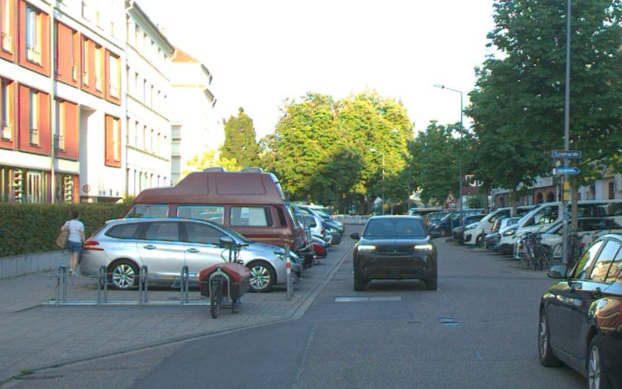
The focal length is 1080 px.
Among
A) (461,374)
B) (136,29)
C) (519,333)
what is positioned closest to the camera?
(461,374)

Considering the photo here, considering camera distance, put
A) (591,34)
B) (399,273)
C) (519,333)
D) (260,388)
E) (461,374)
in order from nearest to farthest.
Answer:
1. (260,388)
2. (461,374)
3. (519,333)
4. (399,273)
5. (591,34)

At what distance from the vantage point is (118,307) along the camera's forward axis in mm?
18854

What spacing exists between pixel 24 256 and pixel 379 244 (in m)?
9.34

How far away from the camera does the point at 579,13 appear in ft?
105

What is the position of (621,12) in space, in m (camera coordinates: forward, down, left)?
(32.88, -5.40, -9.63)

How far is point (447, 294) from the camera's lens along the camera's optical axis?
20.9m

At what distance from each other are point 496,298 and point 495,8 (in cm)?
1641

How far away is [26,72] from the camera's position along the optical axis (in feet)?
160

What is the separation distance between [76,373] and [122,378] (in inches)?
38.7

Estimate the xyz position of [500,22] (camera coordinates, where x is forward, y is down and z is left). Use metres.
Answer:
(33.43, -5.15, -5.92)

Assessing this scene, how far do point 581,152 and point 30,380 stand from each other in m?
21.2

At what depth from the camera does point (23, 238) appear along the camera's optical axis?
26.9 m

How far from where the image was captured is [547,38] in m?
32.0

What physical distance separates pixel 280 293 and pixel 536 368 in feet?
37.2

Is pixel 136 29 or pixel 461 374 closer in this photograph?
pixel 461 374

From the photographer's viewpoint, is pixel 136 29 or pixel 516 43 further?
pixel 136 29

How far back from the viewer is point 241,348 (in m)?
13.1

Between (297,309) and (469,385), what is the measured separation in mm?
8450

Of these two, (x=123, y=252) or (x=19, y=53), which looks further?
(x=19, y=53)

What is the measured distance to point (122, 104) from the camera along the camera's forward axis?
65733 millimetres

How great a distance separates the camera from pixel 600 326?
8.06 m

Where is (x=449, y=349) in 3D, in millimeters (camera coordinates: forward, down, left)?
(12493, 1728, -1623)
